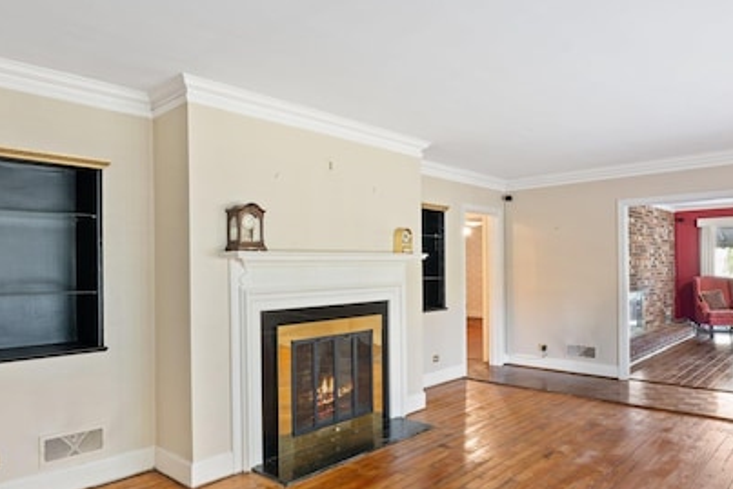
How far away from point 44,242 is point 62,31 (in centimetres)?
140

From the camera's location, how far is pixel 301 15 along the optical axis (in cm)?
252

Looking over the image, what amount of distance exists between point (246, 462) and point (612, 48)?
3.42 meters

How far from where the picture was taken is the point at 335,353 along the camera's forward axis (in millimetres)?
4169

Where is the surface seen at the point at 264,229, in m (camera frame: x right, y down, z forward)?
(-0.74, -0.10, 3.72)

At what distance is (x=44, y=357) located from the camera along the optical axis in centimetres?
305

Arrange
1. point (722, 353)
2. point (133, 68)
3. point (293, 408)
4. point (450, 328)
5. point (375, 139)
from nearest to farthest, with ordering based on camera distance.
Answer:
point (133, 68), point (293, 408), point (375, 139), point (450, 328), point (722, 353)

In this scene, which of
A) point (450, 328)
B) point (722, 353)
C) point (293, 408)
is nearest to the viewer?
point (293, 408)

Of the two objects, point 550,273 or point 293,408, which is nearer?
point 293,408

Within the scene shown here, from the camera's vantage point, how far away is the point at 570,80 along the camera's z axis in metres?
3.49

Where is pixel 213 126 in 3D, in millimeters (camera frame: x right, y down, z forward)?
(-1028, -784, 3460)

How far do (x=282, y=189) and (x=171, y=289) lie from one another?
1.08m

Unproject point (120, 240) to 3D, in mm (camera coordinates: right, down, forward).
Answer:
(-1662, -21, 3433)

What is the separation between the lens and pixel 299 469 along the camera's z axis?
347 cm

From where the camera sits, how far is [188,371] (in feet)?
10.7

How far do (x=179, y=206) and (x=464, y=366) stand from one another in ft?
14.4

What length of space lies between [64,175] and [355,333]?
2.46m

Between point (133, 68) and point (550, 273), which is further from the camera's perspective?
point (550, 273)

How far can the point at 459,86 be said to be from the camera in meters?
3.56

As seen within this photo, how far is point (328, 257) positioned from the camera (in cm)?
402

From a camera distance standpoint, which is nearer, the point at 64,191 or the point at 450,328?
the point at 64,191

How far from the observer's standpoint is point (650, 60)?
3.19 m

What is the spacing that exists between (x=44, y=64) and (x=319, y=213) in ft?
6.73
